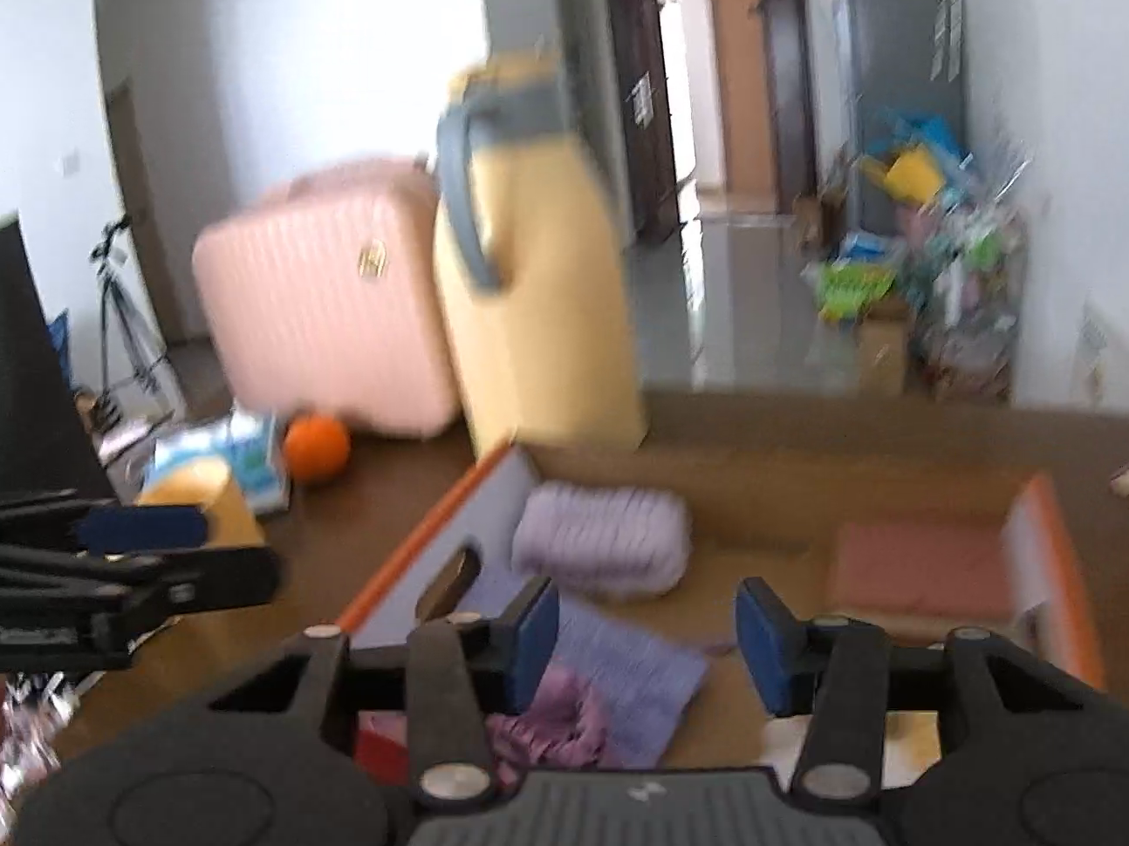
### Moving sideways, through which edge could the pink case at (315, 287) leave the frame only after the longer trip: right or left? Answer in JSON.
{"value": "right"}

### Which vertical edge of the frame is the closest one to the pink case at (315, 287), right or left? Answer in JSON.
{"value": "left"}

